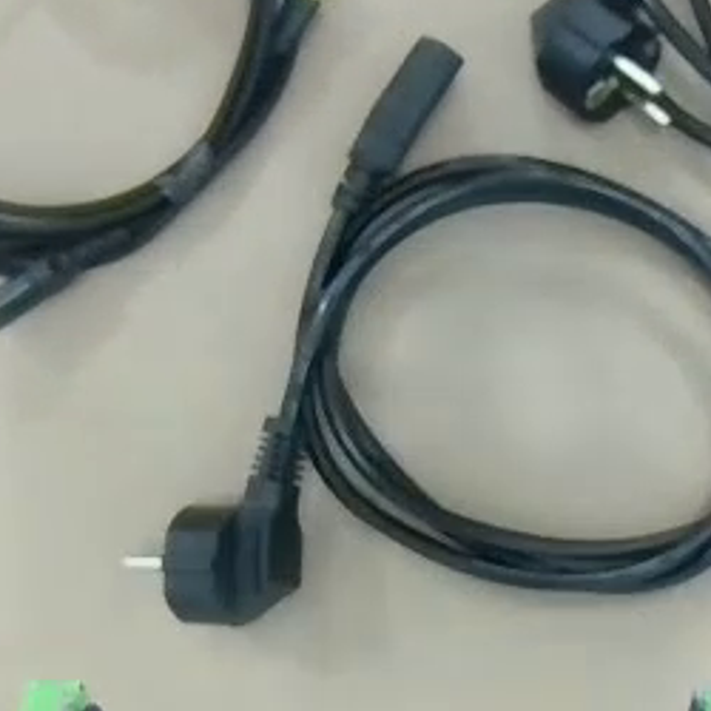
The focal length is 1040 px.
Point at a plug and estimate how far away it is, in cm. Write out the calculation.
Location: (231, 561)
Endpoints: (173, 610), (298, 489)
Size in the image = √((298 − 173)² + (610 − 489)²) = 174 px
True size ≈ 5.3 cm
Depth = focal length × true size / size in the image = 1040 × 5.3 / 174 = 31.7 cm
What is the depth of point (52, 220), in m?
0.310
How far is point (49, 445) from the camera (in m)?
0.327
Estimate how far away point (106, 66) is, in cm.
32.5
